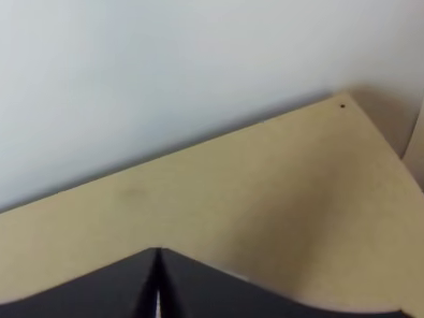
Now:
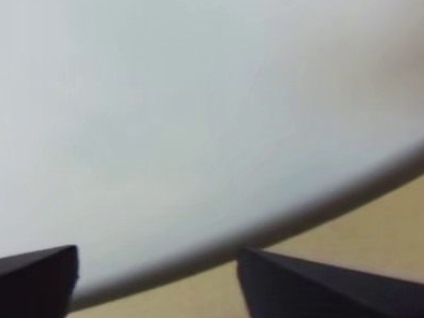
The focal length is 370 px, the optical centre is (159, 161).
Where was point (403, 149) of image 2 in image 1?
[236, 117]
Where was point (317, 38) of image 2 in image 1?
[161, 51]
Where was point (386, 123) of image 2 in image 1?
[218, 99]
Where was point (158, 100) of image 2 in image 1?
[74, 80]
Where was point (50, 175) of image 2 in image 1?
[16, 117]
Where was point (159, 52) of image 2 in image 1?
[75, 57]
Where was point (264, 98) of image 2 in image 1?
[131, 81]
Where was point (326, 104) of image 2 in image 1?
[171, 86]
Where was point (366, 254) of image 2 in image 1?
[189, 172]
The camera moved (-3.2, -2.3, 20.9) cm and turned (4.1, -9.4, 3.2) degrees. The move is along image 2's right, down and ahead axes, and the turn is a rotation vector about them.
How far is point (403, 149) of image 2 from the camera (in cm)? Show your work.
Match in image 1: (236, 117)
Lens distortion: too large to triangulate
Estimated depth ≈ 28.1 cm
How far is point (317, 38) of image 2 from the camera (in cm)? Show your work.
Match in image 1: (161, 51)
Lens distortion: too large to triangulate
Estimated depth ≈ 20.1 cm
